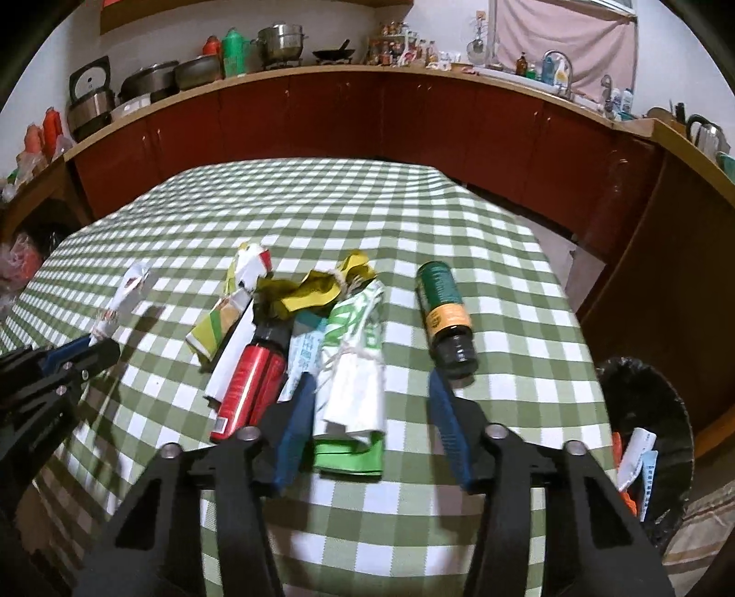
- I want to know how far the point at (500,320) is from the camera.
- Looking through the camera, the point at (500,320) is about 162 millimeters away.
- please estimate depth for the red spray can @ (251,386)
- Measured from the camera, the red spray can @ (251,386) is 115 millimeters away.
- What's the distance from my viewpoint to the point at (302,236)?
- From the viewpoint of this photo, the point at (302,236) is 230 millimeters away.
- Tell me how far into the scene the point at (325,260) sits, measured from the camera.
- The point at (325,260) sits 207 millimeters from the camera.
